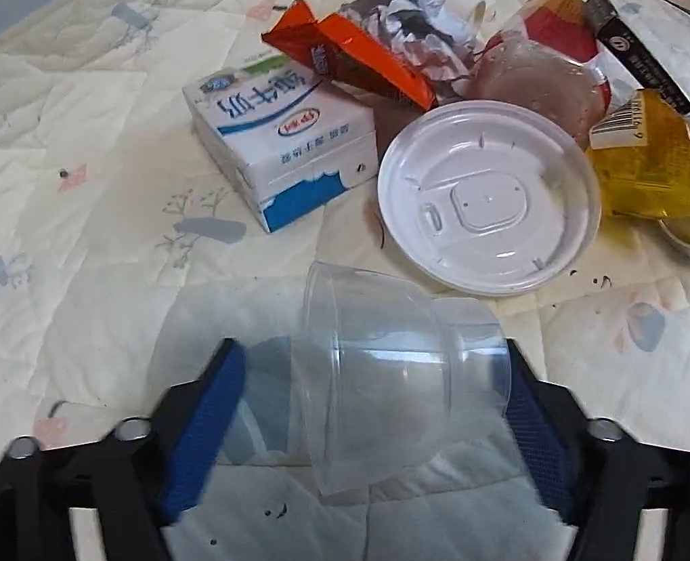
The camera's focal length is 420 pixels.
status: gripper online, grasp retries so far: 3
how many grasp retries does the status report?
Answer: 3 retries
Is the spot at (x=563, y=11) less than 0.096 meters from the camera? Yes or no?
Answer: No.
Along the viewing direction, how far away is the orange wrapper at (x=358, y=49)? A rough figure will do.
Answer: Maybe 0.15 meters.
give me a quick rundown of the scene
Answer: A gripper with two dark jaws is positioned around a clear plastic cup lying on its side. Behind it are a small carton, a round white lid and assorted wrappers and packaging. Everything sits on a pale quilted fabric with a faint printed pattern.
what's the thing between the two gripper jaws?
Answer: a clear plastic cup
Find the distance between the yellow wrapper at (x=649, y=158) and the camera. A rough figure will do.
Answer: It's about 0.12 meters away.
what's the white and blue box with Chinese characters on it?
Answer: a milk carton
